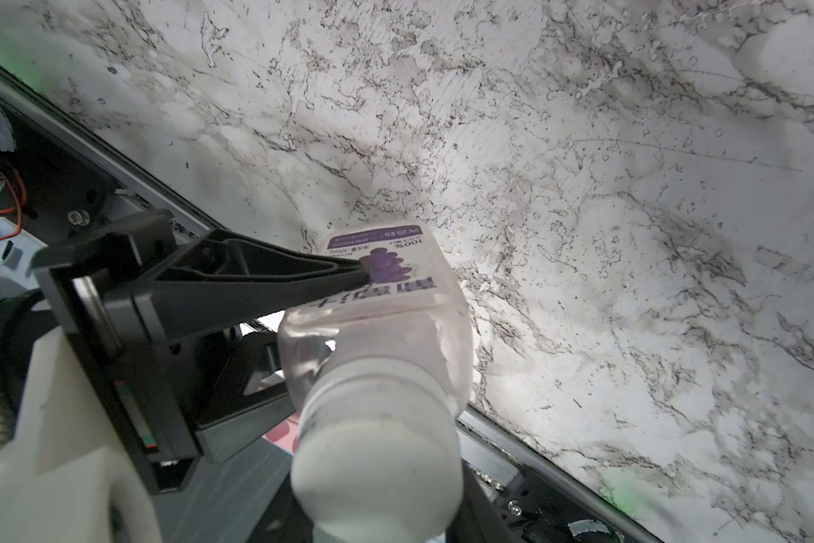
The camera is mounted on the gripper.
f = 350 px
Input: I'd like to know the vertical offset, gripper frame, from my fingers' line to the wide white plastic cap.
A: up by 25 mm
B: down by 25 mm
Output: A
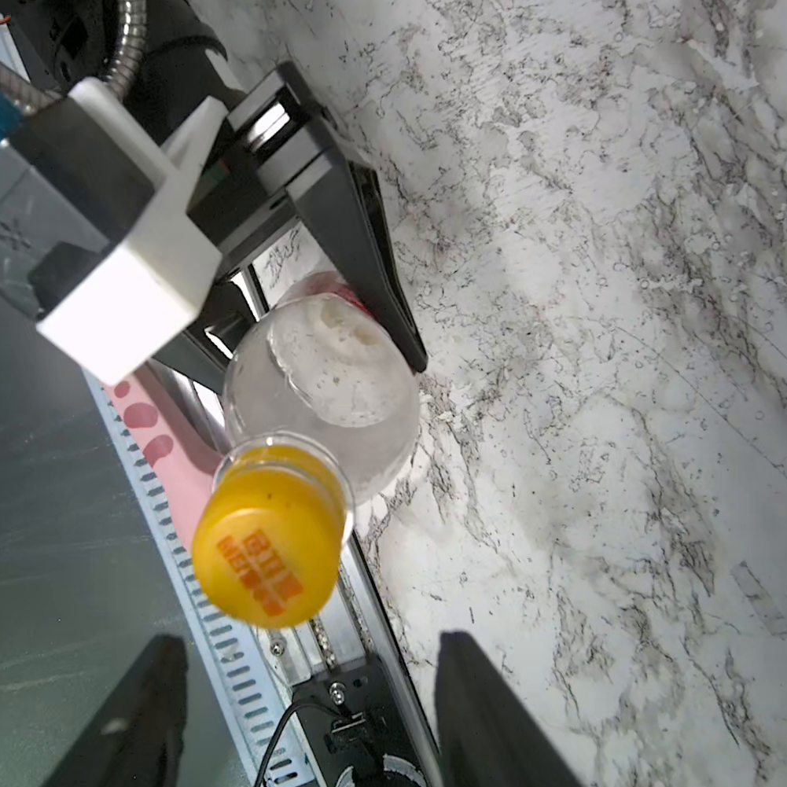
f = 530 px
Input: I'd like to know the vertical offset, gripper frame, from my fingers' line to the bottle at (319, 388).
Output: Up by 15 mm.
